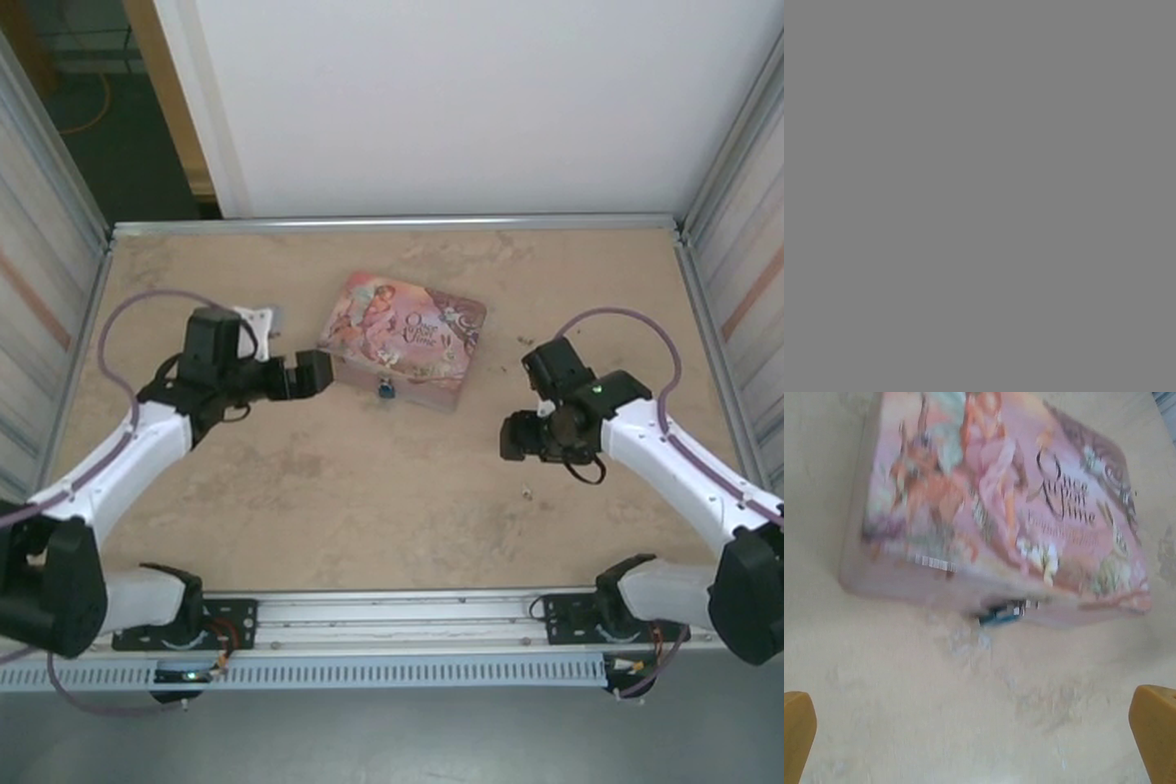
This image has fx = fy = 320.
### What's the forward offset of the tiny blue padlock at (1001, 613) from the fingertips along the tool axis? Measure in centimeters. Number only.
13.5

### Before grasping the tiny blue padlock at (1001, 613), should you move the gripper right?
Yes.

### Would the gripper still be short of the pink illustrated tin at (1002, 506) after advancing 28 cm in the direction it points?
No.

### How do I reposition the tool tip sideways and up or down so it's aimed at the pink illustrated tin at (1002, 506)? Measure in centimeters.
2.2 right; 2.6 up

